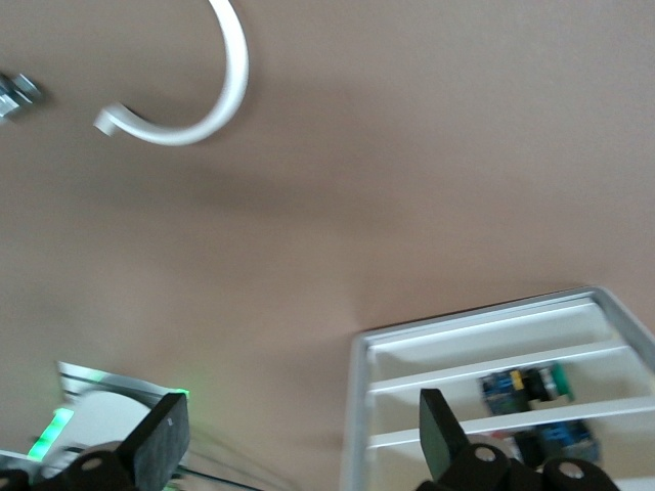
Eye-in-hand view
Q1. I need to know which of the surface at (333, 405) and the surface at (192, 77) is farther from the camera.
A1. surface at (333, 405)

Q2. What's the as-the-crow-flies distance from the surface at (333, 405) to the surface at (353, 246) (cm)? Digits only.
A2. 26.0

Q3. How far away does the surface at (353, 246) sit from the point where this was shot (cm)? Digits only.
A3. 43.7

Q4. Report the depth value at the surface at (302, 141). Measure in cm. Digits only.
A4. 38.8

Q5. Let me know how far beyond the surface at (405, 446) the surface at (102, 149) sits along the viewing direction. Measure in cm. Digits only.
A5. 6.0

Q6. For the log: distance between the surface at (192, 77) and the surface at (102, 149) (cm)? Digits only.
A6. 13.3

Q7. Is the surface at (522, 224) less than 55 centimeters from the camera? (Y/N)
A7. Y.

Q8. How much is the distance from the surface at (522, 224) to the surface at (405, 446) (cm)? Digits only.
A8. 24.5

